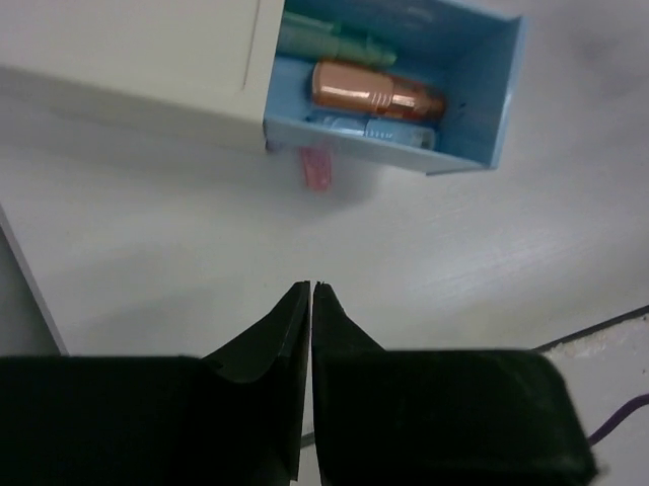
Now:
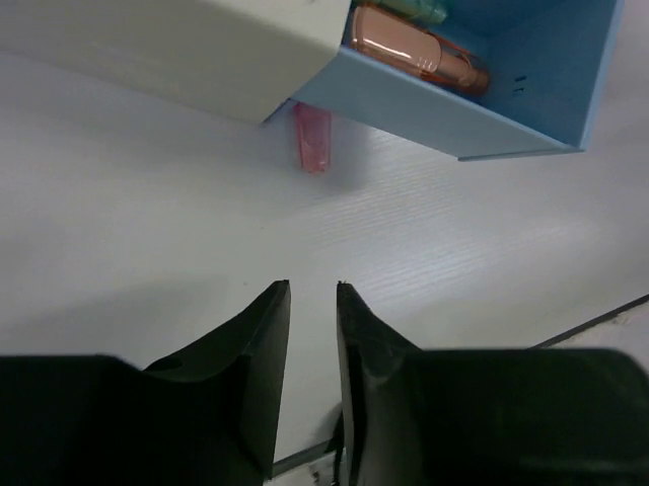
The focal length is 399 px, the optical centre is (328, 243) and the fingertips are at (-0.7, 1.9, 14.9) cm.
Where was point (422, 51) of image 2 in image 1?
[375, 91]
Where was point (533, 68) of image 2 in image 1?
[470, 95]
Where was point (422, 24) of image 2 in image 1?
[377, 68]
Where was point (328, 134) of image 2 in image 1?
[329, 156]
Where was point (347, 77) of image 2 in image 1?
[289, 133]
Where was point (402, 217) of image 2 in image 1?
[404, 223]
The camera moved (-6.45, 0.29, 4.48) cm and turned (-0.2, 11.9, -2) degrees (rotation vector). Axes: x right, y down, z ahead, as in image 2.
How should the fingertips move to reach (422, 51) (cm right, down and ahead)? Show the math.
In image 1: (375, 91)
Lens distortion: small
Without the rotation = (375, 91) rotated by (0.2, -11.9, 2) degrees = (297, 90)
Parallax in x = 297 - 422 = -125 px
Pixels from centre = 297 - 328 = -31 px
Depth = (focal length × move right - pixels from centre × move ahead) / parallax = (399 × (-6.45) - (-31) × 4.48) / (-125) = (-2573.55 - (-138.88)) / (-125) = -2434.67 / (-125) = 19.5 cm
Right of the camera ≈ 4.6 cm
Down from the camera ≈ -9.5 cm
From the fingertips = (right, down, depth) - fingertips = (4.6, -9.5, 19.5) - (-0.7, 1.9, 14.9) = (5.3, -11.4, 4.6) cm
Between the fingers? no
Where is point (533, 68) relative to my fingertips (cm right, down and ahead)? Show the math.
In image 1: (470, 95)
Lens distortion: small
Without the rotation = (470, 95) rotated by (0.2, -11.9, 2) degrees = (387, 104)
Parallax in x = 387 - 533 = -146 px
Pixels from centre = 387 - 328 = 59 px
Depth = (focal length × move right - pixels from centre × move ahead) / parallax = (399 × (-6.45) - 59 × 4.48) / (-146) = (-2573.55 - 264.32) / (-146) = -2837.87 / (-146) = 19.4 cm
Right of the camera ≈ 10.1 cm
Down from the camera ≈ -8.6 cm
From the fingertips = (right, down, depth) - fingertips = (10.1, -8.6, 19.4) - (-0.7, 1.9, 14.9) = (10.8, -10.5, 4.5) cm
Between the fingers? no
